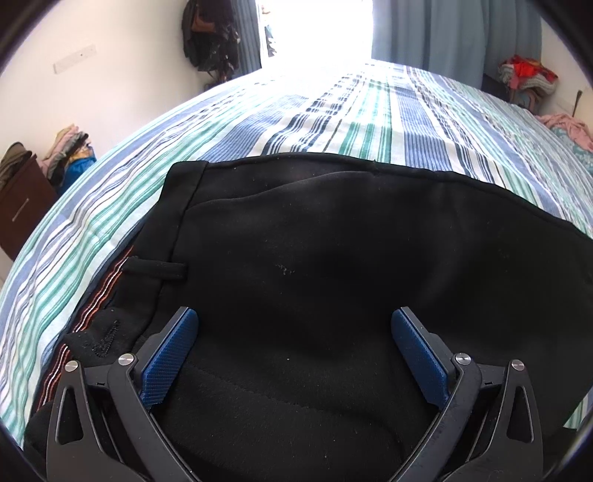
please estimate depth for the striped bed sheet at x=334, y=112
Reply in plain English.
Roughly 26.7 cm.
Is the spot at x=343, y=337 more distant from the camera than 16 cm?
nope
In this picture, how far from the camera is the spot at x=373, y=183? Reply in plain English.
Somewhere near 13.8 cm.
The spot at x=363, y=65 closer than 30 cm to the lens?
nope
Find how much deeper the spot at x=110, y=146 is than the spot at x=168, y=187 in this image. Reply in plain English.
by 98.3 cm
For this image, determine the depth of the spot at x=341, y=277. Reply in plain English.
The camera is 11.2 cm from the spot at x=341, y=277.
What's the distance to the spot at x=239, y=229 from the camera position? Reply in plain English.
The spot at x=239, y=229 sits about 12.9 cm away.
